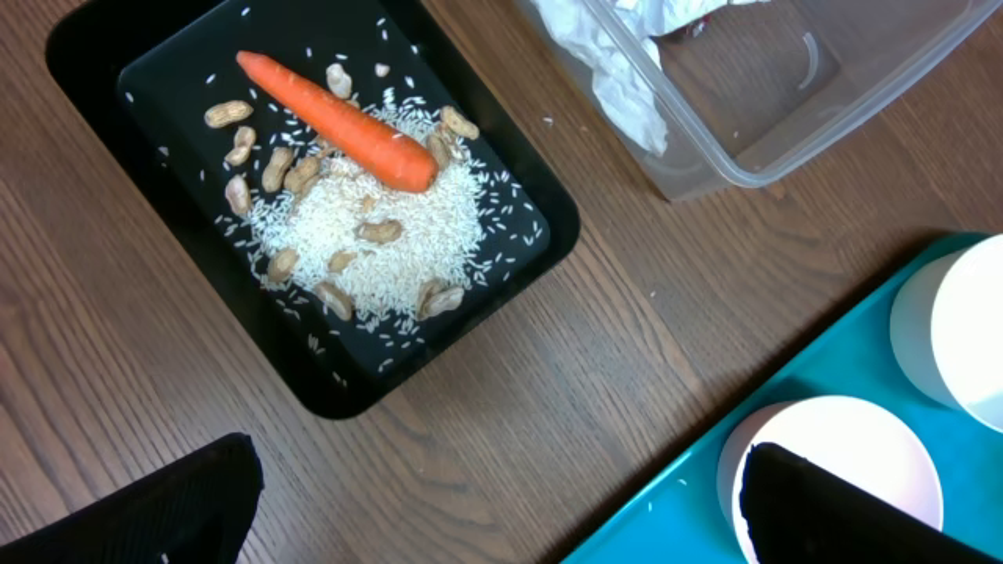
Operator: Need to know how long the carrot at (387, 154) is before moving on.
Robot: 13.7 cm
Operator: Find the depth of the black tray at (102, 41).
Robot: 29.4 cm
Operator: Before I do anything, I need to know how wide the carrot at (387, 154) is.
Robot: 2.3 cm
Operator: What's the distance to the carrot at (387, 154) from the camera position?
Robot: 28.7 cm
